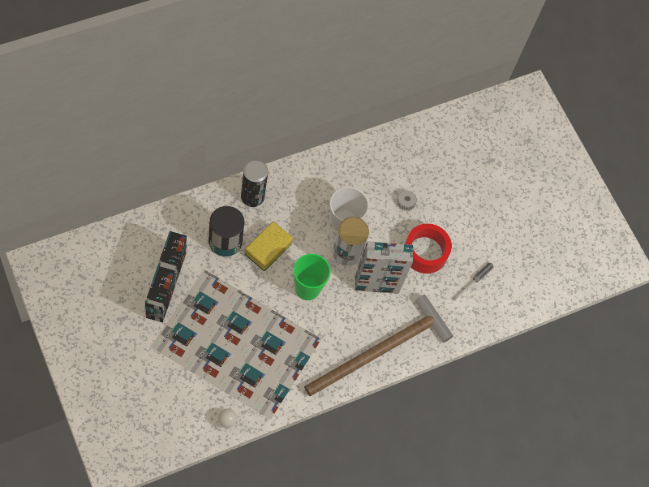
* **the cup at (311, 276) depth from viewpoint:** 2.71 m
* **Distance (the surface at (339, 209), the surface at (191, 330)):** 0.43 m
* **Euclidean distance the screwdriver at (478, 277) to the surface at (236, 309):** 0.54 m
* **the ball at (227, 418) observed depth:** 2.53 m
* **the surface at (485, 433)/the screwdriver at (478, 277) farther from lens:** the surface at (485, 433)
